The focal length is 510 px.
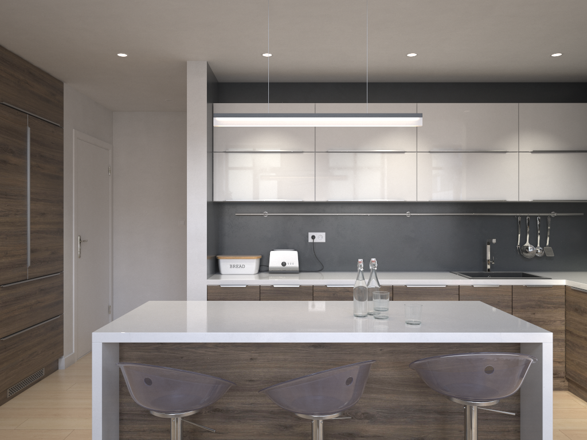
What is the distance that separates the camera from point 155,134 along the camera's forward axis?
18.5 feet

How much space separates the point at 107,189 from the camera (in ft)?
17.9

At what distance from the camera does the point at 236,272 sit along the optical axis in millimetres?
4181

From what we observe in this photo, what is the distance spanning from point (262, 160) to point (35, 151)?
176 cm

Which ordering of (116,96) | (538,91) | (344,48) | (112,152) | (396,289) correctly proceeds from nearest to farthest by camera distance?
(344,48)
(396,289)
(538,91)
(116,96)
(112,152)

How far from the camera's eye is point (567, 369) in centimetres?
379

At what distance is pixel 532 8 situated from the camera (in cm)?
288

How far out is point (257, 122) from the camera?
2.43 metres

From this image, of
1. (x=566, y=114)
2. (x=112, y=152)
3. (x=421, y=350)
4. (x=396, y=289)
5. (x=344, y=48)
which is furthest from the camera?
(x=112, y=152)

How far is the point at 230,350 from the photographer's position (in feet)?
7.31

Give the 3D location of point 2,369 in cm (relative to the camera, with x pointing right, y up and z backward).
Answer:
(-200, -103, -349)

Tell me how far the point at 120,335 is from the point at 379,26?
2.34 m

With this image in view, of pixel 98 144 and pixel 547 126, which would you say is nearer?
pixel 547 126

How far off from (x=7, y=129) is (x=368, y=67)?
269 cm

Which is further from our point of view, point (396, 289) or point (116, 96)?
point (116, 96)

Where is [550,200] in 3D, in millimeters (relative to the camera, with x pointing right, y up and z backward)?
(2070, 155, -4094)

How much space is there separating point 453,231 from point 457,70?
4.44 ft

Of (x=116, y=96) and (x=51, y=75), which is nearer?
(x=51, y=75)

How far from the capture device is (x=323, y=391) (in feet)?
5.89

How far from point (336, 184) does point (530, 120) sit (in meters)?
1.65

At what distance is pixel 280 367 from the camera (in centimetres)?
223

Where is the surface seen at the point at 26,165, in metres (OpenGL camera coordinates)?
(-2.00, 0.41, -3.81)

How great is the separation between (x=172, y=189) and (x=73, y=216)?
125cm
